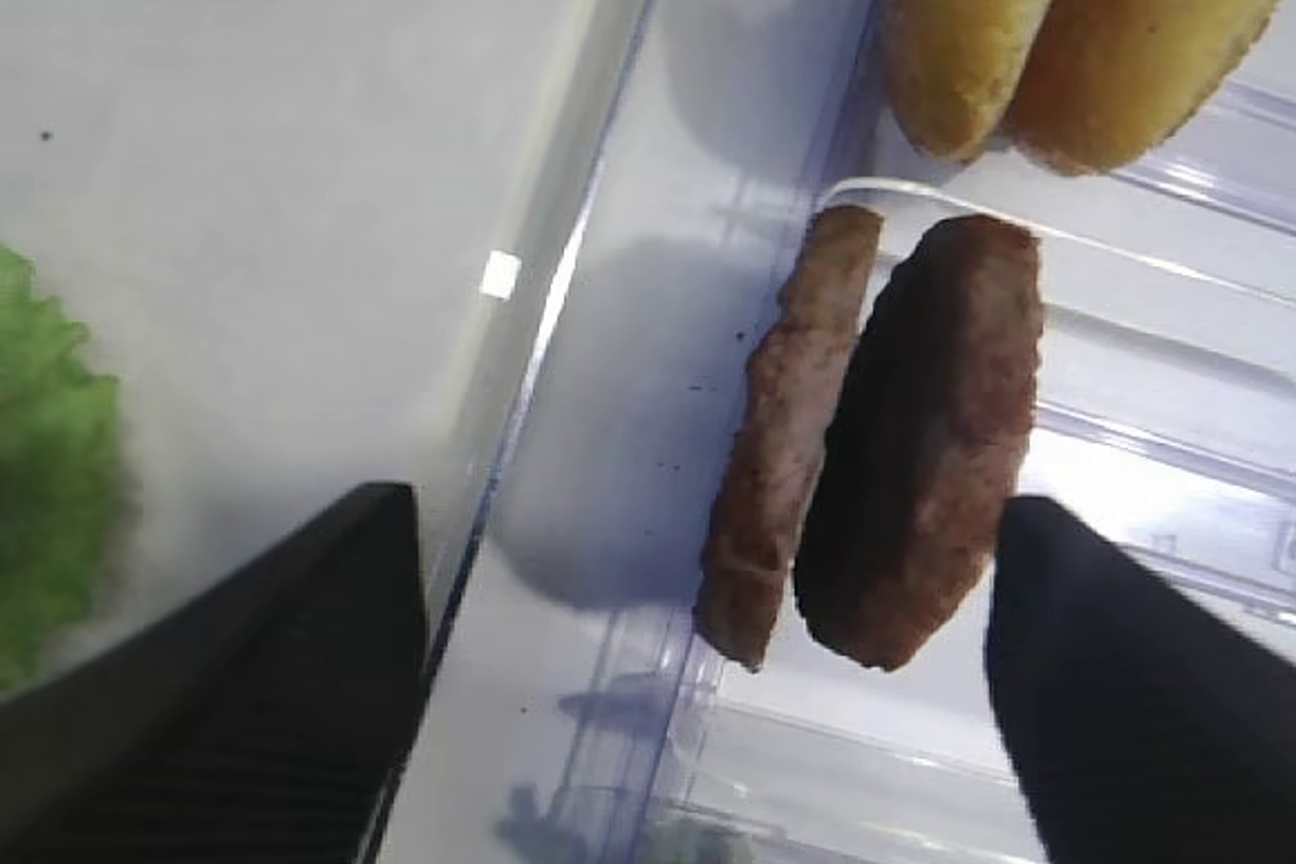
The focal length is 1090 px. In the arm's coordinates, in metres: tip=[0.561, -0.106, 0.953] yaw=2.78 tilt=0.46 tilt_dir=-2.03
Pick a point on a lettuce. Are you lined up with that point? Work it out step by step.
Lettuce: at (57, 406)
Spot straight below the gripper: (698, 500)
Offset right in the image ≈ -0.133 m
Offset up in the image ≈ 0.016 m
Image right, in the arm's axes = (cos(yaw), sin(yaw)) = (cos(2.78), sin(2.78)) = (-0.935, 0.354)
Image up, in the arm's axes = (-sin(yaw), cos(yaw)) = (-0.354, -0.935)
Move = offset right × image right + offset up × image up = -0.133 × (-0.935, 0.354) + 0.016 × (-0.354, -0.935) = (0.119, -0.062) m
New position = tip + move = (0.561, -0.106) + (0.119, -0.062) = (0.680, -0.168) m
Distance to move = √(0.119² + (-0.062)²) = 0.134 m
Lined up (within 0.02 m)? 0.134 ≥ 0.02, so no
